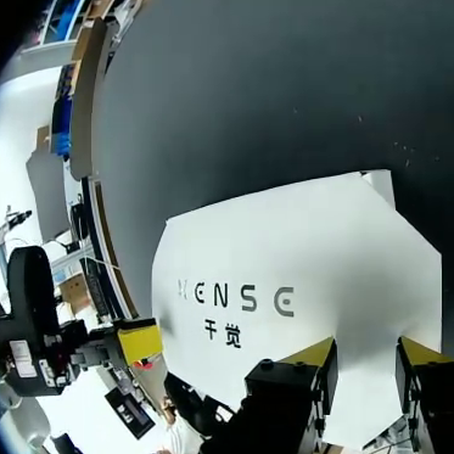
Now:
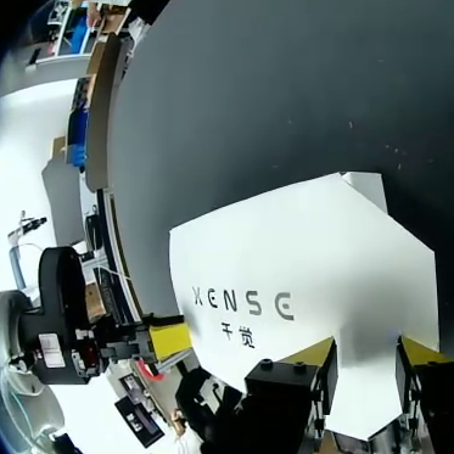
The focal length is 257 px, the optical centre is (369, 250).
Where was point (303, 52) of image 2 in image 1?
[309, 43]
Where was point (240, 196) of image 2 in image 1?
[244, 189]
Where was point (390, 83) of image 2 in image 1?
[399, 80]
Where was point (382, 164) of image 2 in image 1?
[391, 161]
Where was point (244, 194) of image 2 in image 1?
[247, 186]
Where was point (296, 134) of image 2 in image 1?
[300, 126]
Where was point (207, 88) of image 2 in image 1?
[202, 74]
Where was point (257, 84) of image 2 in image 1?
[258, 73]
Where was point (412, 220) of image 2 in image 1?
[417, 215]
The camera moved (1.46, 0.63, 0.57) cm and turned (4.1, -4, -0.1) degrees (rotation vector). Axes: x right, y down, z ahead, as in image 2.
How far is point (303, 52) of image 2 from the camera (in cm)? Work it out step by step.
Match in image 1: (309, 43)
Lens distortion: too large to triangulate
Estimated depth ≈ 13.8 cm
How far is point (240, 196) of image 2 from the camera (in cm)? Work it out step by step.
Match in image 1: (244, 189)
Lens distortion: too large to triangulate
Estimated depth ≈ 19.0 cm
